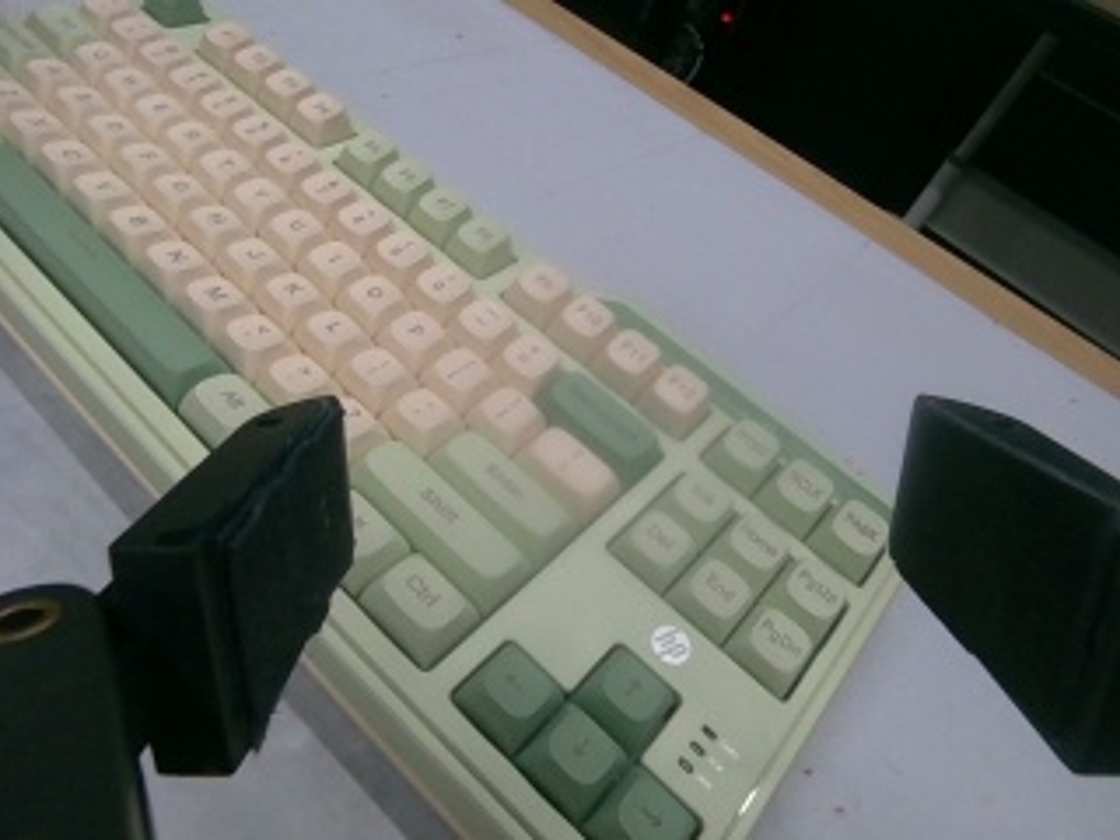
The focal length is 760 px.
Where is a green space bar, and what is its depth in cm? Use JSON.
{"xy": [148, 334], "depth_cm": 19.9}
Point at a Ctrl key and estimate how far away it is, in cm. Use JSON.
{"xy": [421, 610], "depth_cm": 16.9}
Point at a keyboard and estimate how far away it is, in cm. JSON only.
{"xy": [610, 600], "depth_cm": 19.0}
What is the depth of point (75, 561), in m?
0.182
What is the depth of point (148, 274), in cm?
21.6
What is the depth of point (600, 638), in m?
0.183
